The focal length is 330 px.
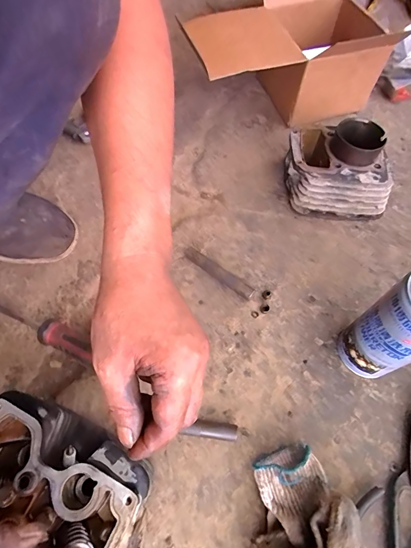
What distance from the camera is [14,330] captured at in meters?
0.414

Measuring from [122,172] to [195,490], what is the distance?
31.0 centimetres

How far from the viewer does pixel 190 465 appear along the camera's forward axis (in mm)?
346

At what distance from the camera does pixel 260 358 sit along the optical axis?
15.81 inches

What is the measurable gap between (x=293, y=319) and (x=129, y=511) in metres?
0.272

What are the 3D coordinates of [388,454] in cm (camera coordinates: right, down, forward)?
(19.6, 19.4, 35.9)

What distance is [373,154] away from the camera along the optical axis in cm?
46.1

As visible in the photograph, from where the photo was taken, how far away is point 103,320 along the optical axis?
225mm

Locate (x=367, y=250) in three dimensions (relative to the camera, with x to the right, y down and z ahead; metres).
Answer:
(0.234, -0.034, 0.483)

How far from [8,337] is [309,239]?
419mm

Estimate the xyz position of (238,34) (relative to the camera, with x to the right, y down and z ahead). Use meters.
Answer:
(0.049, -0.356, 0.497)

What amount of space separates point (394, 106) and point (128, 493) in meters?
0.755

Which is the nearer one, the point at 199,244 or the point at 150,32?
the point at 150,32

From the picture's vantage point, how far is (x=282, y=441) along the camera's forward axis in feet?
1.175

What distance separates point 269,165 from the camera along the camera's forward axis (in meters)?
0.561

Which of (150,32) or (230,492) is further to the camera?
(230,492)

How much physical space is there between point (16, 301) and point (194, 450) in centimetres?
28.9

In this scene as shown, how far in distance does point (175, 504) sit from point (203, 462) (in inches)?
1.78

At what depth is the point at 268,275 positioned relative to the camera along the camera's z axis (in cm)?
45.5

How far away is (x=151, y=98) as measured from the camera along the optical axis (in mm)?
268

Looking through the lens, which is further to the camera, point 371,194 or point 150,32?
point 371,194

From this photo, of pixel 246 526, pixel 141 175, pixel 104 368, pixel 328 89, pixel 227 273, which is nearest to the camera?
pixel 104 368

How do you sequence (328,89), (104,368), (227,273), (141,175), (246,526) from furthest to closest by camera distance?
(328,89) → (227,273) → (246,526) → (141,175) → (104,368)
